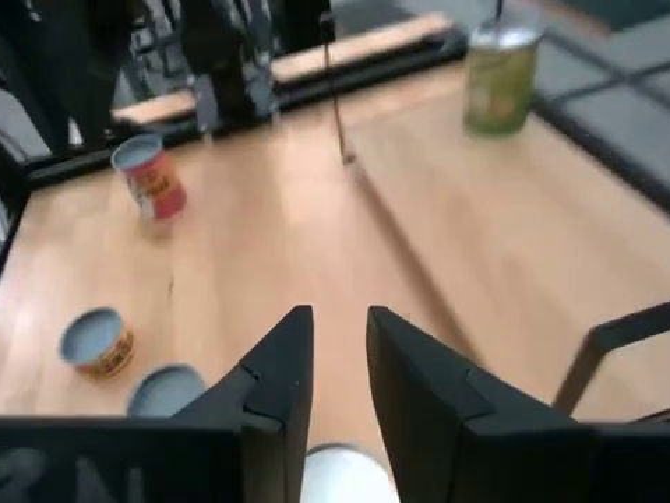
distance camera point [219, 127]
No need to be exact.
Answer:
665 millimetres
Give the depth of point [13, 60] relative to the camera. No need to be exact.
Answer:
197 millimetres
I wonder if point [119, 343] is further away from the camera than point [64, 146].
Answer:
yes
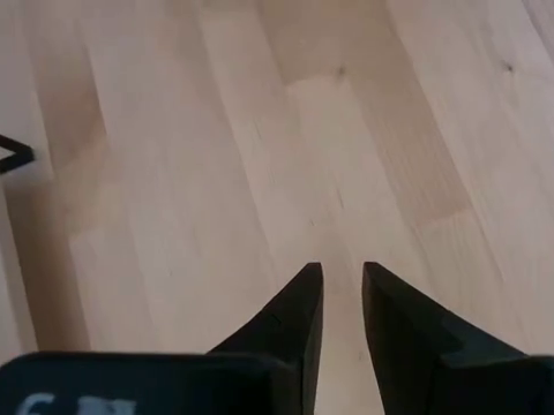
distance camera point [173, 296]
No need to be exact.
Answer:
265 millimetres
Give the depth of point [162, 72] relative to the camera. No need to be exact.
Answer:
299 millimetres
